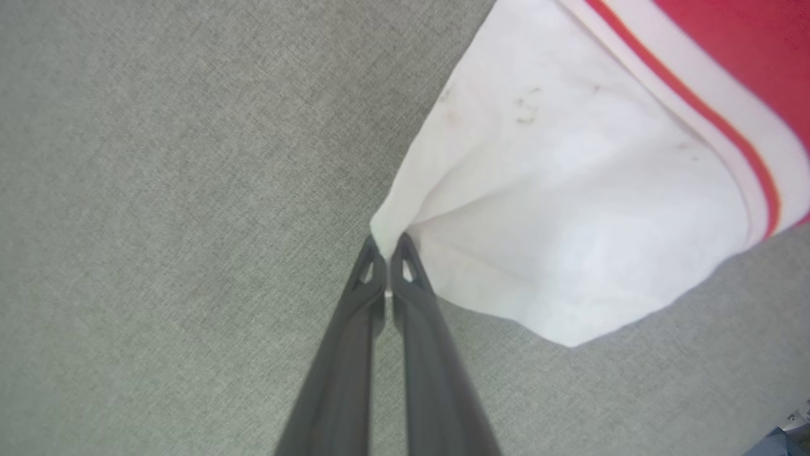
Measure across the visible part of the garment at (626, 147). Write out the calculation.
True size: about 12.8 cm
Edge pixels: (517, 320), (693, 41)
Size in pixels = sqrt((693 - 517)^2 + (320 - 41)^2) = 330 px
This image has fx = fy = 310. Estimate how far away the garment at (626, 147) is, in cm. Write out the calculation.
Depth = focal length * true size / size in pixels = 310 * 12.8 / 330 = 12.0 cm
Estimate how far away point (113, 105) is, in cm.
13.7
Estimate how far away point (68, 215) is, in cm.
14.7
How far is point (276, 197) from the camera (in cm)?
13.1
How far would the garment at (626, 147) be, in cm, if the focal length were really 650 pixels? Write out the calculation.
Depth = focal length * true size / size in pixels = 650 * 12.8 / 330 = 25.2 cm
